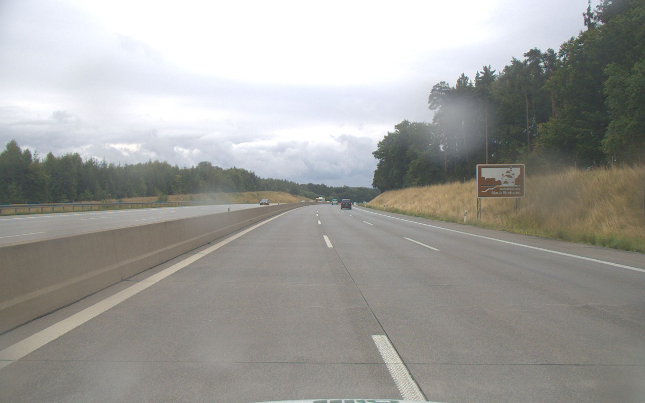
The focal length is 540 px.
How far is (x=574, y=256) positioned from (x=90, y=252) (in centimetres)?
1339

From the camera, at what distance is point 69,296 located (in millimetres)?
7681

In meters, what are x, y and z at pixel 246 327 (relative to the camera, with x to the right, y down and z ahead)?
(-0.97, 1.47, 6.46)

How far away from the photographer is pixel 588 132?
56197mm

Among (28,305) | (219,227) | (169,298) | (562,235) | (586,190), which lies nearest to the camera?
(28,305)

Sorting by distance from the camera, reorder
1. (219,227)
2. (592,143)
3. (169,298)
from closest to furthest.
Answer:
1. (169,298)
2. (219,227)
3. (592,143)

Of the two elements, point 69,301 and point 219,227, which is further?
point 219,227

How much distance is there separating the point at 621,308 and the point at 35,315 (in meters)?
7.96

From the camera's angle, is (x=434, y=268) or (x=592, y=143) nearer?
(x=434, y=268)

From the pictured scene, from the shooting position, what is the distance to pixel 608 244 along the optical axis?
21349 mm

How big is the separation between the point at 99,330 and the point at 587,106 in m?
60.6

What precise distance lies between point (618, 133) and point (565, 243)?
27.7 meters

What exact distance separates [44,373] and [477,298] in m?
6.25

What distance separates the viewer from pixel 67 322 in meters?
6.56

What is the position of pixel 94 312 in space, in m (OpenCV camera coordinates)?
(-3.12, 1.45, 7.25)

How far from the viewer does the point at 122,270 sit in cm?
988

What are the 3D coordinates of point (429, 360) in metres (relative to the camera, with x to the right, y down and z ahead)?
(1.00, 1.51, 5.29)

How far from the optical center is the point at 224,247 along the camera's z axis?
16.9 metres

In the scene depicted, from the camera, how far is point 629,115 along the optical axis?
49.0 m

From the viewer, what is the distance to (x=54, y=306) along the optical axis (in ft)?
23.4

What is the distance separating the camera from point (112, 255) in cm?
963

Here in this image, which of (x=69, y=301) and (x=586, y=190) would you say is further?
(x=586, y=190)

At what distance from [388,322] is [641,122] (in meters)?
44.0
